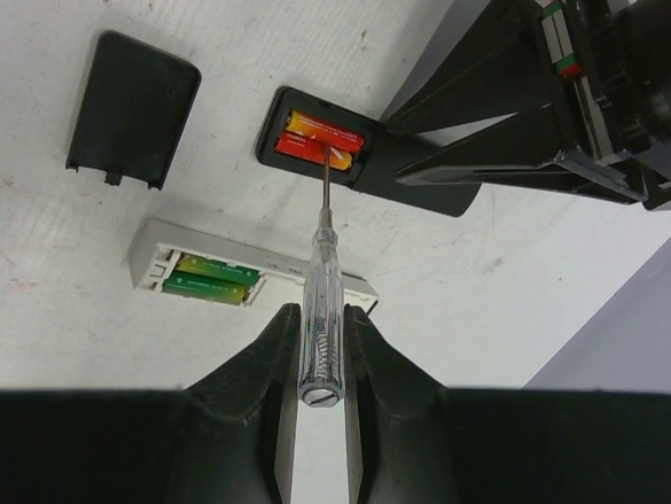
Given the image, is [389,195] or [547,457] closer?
[547,457]

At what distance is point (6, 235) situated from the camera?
188 mm

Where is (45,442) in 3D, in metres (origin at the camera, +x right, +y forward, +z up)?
(-0.020, 0.031, -0.013)

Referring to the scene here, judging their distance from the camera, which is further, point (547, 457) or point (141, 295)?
point (141, 295)

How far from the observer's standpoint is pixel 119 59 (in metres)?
0.164

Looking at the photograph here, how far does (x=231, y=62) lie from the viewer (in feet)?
0.622

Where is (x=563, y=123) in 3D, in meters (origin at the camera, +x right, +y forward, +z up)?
(0.082, 0.163, 0.046)

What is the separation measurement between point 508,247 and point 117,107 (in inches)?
12.16

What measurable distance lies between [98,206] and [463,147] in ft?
0.535

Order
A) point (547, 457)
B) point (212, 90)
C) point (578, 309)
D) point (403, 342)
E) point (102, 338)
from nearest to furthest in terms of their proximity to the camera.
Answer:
point (547, 457), point (212, 90), point (102, 338), point (403, 342), point (578, 309)

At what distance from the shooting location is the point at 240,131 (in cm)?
21.0

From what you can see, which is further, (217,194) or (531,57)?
(217,194)

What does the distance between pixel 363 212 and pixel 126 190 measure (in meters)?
0.133

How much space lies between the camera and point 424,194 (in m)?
0.274

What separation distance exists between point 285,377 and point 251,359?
0.46 inches

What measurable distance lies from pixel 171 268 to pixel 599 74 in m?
0.188

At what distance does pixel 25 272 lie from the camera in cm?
20.1

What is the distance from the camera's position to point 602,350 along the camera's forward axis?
57.6cm

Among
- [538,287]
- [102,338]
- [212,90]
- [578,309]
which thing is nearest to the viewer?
[212,90]

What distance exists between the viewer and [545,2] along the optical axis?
0.794 ft

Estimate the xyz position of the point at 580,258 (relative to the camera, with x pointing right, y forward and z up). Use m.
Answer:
(0.243, 0.448, -0.007)

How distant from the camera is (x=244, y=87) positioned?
19.9 centimetres

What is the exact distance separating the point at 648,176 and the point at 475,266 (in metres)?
0.146
